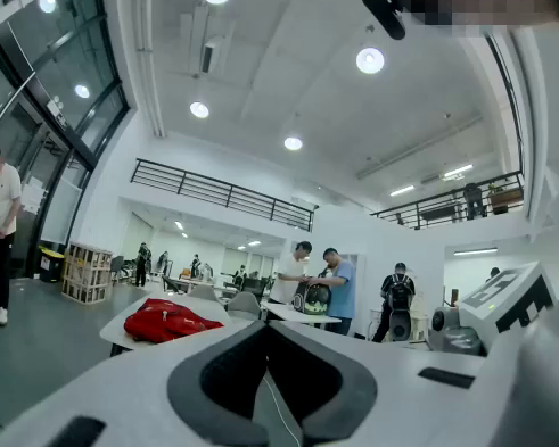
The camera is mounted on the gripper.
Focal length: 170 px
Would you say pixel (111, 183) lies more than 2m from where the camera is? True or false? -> True
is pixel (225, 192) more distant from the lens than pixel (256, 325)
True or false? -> True
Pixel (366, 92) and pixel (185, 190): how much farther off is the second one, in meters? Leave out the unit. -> 1.07
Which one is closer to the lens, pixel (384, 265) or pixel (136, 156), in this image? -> pixel (384, 265)
